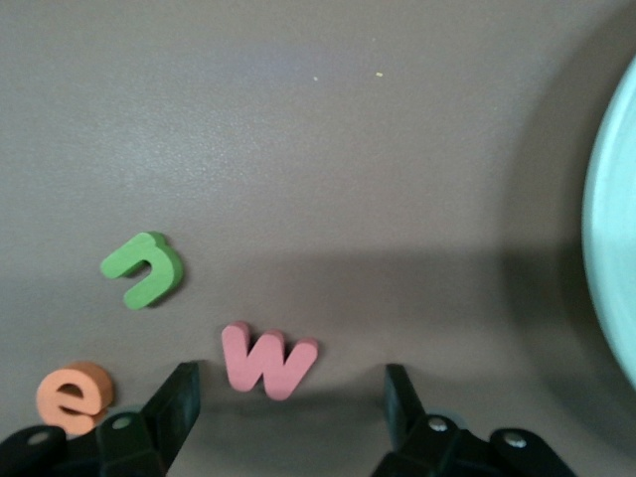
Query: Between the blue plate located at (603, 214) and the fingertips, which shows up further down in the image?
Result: the fingertips
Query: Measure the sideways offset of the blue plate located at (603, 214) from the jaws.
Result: 9.6 cm right
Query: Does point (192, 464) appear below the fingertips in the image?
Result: yes
